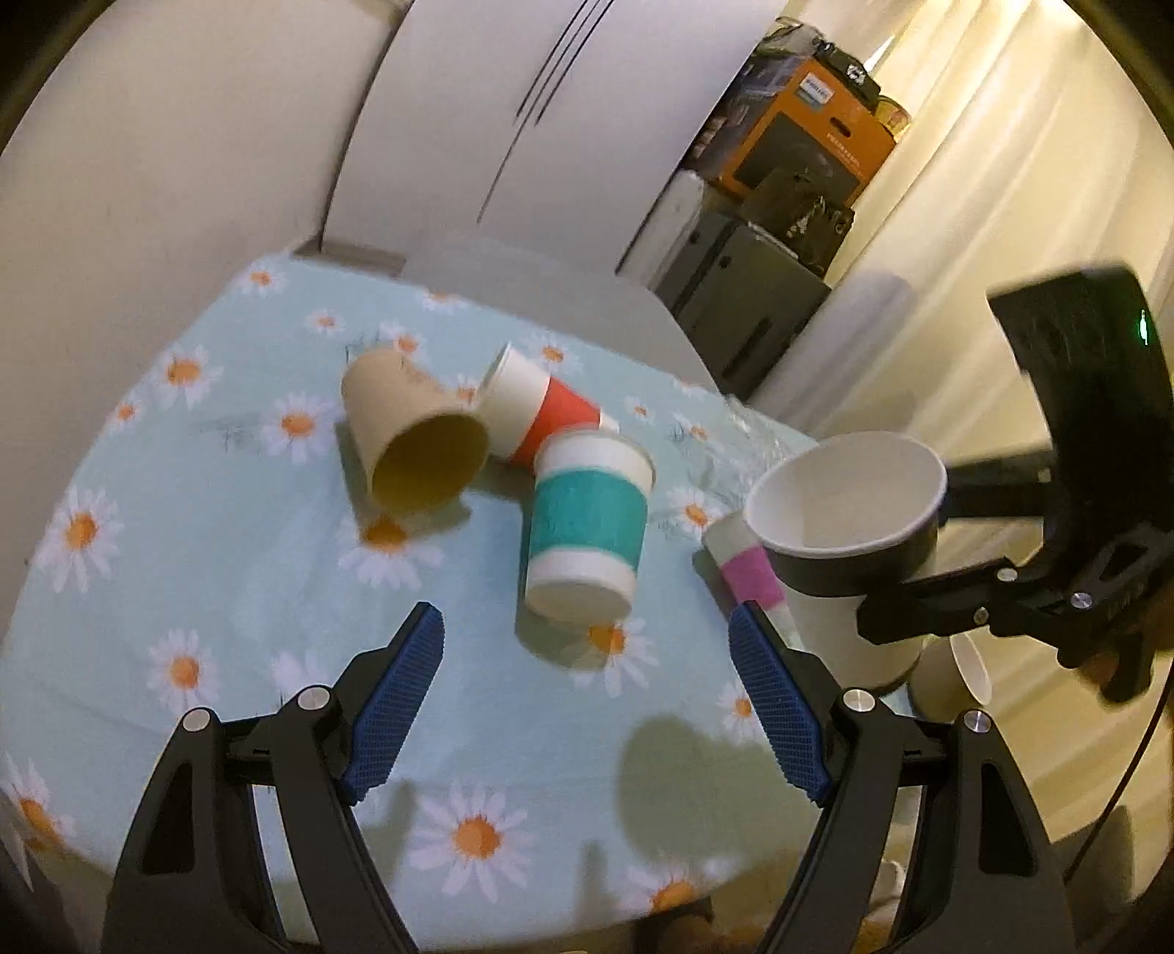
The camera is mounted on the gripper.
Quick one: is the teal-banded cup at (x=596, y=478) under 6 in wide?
yes

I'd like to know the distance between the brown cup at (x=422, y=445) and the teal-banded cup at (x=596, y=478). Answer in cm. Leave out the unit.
10.0

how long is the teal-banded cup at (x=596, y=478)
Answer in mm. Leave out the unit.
106

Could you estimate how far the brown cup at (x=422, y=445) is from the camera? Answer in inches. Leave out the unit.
9.6

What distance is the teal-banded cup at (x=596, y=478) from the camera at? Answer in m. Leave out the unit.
0.233

